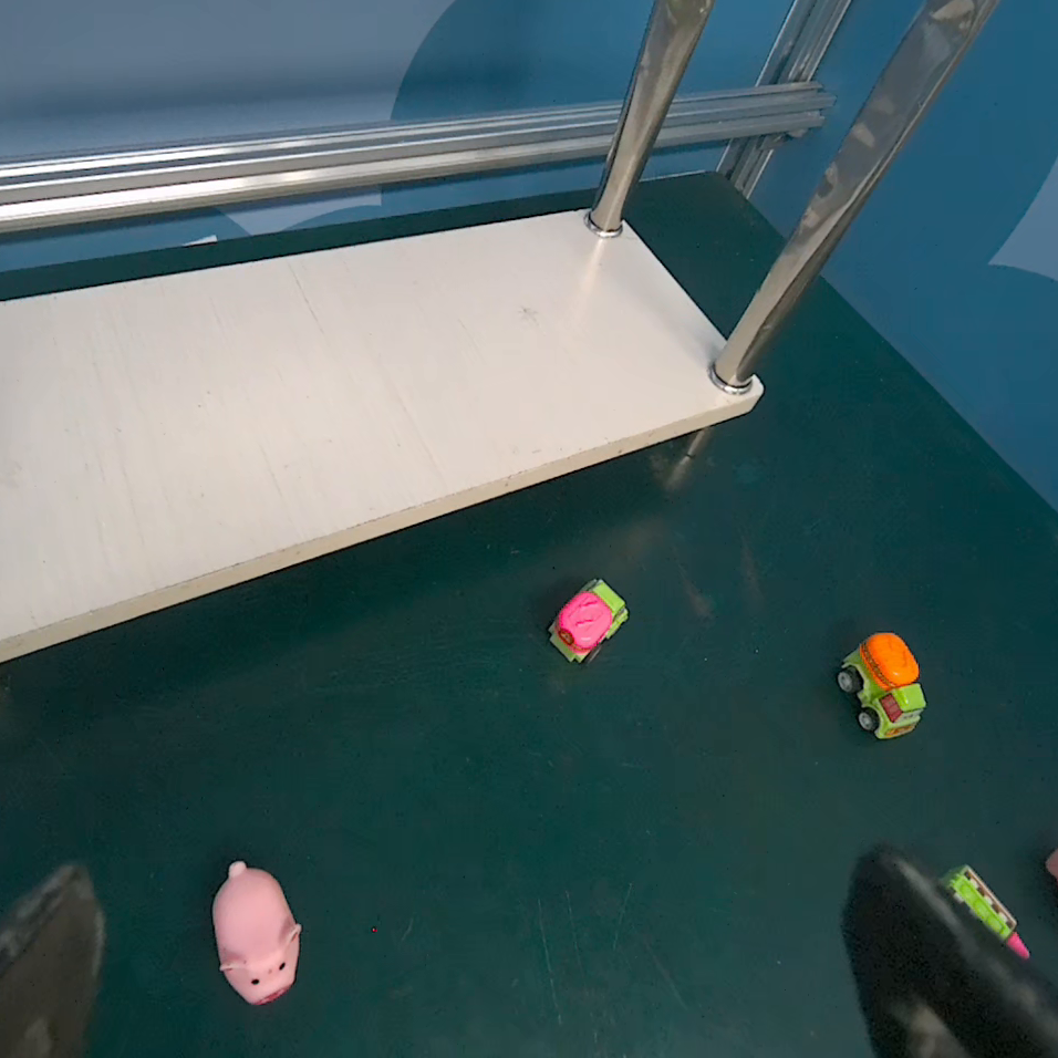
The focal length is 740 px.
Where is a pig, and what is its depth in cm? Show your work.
Location: (255, 932)
Edges: (215, 937), (300, 926)
Apparent span = √((300 − 215)² + (937 − 926)²) = 86 px
True span ≈ 3.4 cm
Distance from the camera = focal length × true span ÷ apparent span = 740 × 3.4 ÷ 86 = 29.3 cm
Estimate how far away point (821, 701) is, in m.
0.448
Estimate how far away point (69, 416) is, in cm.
37.7
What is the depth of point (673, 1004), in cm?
34.2
